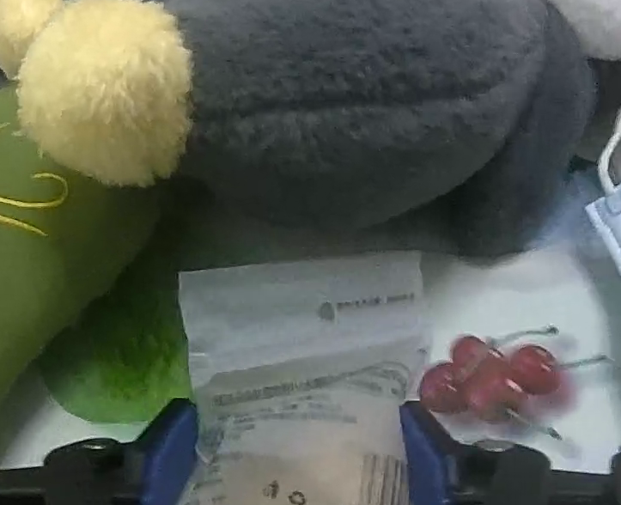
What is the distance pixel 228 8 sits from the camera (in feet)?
0.497

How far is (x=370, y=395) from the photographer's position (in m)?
0.156

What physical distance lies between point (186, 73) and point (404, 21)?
0.060m

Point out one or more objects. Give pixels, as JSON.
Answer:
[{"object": "clear plastic packet", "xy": [307, 379]}]

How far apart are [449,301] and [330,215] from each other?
0.068m

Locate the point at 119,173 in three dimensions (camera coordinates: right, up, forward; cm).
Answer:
(-4.7, 2.0, 15.2)

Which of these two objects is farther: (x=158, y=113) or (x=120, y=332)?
(x=120, y=332)

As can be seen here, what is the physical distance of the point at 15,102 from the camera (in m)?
0.198

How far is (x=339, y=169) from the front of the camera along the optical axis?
0.161 m

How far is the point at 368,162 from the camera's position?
16.2 centimetres

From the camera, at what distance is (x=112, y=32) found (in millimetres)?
138

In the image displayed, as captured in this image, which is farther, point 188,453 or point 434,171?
point 434,171

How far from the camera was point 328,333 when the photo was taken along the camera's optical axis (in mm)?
160

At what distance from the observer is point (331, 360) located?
15.9 cm

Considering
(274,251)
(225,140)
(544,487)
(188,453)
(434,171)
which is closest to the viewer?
(544,487)

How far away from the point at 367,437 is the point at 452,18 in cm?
11.4

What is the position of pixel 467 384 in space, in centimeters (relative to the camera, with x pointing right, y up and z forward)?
(5.0, -4.1, 19.6)

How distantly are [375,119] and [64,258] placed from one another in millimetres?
93
